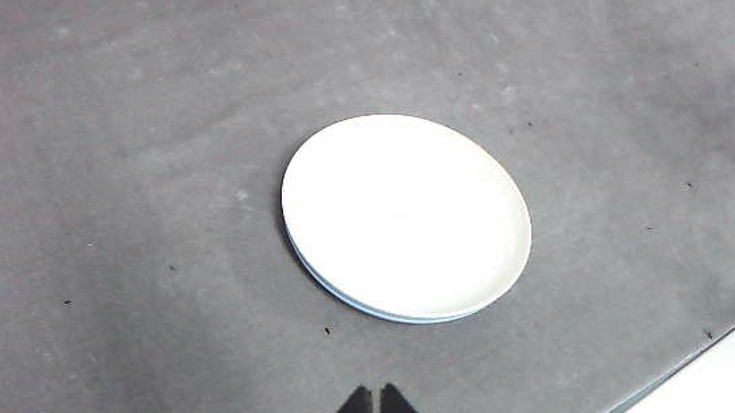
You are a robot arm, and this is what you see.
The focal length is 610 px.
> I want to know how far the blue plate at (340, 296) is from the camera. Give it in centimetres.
Its depth is about 46.5 centimetres.
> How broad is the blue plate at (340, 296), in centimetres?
Roughly 20.8 centimetres.
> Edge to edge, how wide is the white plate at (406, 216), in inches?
Maybe 8.2 inches.
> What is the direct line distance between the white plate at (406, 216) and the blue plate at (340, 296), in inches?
Around 3.7 inches.
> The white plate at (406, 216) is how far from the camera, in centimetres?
I'd say 50.9 centimetres.
